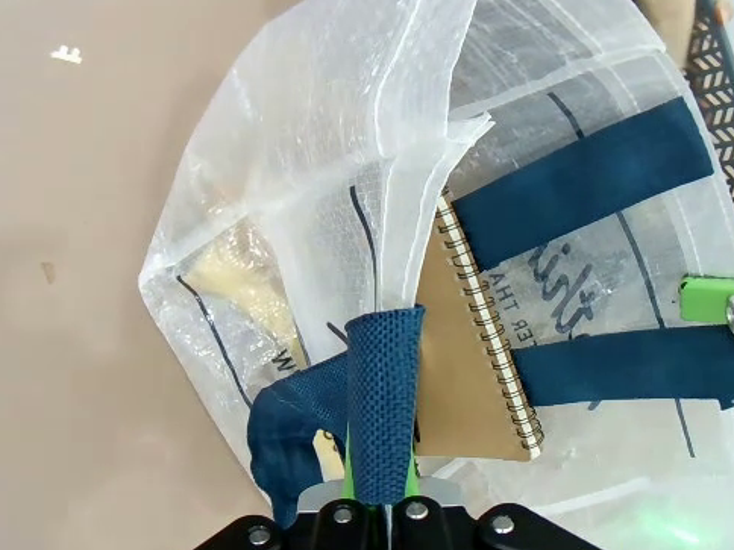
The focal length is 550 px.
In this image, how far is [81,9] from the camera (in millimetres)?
299

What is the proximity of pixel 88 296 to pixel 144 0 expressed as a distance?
0.197 meters

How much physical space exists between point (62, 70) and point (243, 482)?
0.290 meters

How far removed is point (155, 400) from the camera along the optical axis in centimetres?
31.5

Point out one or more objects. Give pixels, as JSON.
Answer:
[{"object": "notebook", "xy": [478, 344]}, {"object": "bag", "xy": [304, 131]}]

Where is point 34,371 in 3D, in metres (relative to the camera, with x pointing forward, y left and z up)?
(0.283, 0.199, -0.054)

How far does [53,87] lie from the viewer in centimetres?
29.2

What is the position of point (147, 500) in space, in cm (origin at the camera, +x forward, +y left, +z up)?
(30.8, 14.0, -14.0)

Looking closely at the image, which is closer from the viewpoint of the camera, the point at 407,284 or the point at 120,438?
the point at 407,284

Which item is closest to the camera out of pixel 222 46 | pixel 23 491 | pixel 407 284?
pixel 407 284

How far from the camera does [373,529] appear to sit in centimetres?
10.8

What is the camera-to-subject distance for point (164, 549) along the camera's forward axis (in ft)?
1.015

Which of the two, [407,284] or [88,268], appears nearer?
[407,284]

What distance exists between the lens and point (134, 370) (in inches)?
12.23

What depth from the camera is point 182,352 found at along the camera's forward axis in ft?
1.042

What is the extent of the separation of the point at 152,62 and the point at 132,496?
10.80 inches

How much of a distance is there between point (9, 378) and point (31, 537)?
0.333ft

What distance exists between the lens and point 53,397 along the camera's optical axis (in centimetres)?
28.8
